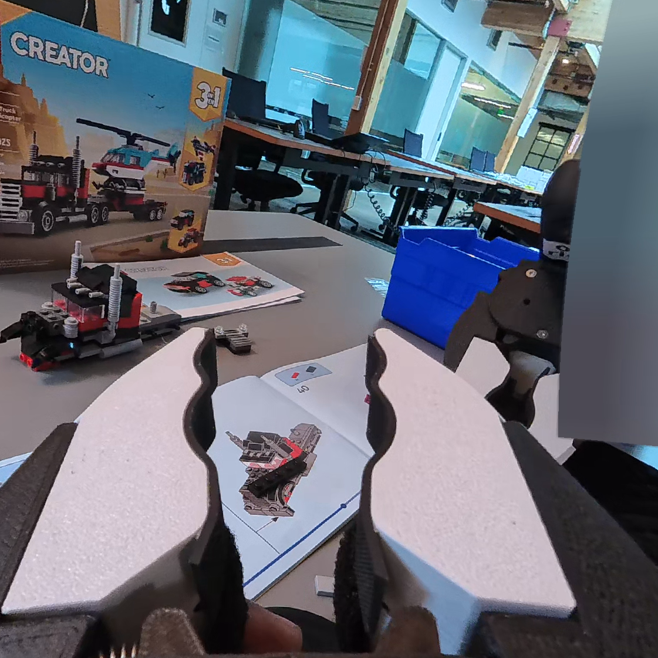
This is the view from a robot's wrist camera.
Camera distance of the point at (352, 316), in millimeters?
~538 mm

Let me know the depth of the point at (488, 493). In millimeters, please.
~77 mm

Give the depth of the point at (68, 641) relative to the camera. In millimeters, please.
~52 mm

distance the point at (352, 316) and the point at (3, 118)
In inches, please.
~14.0 in

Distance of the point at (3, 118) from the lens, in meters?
~0.338 m

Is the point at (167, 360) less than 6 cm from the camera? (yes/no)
No

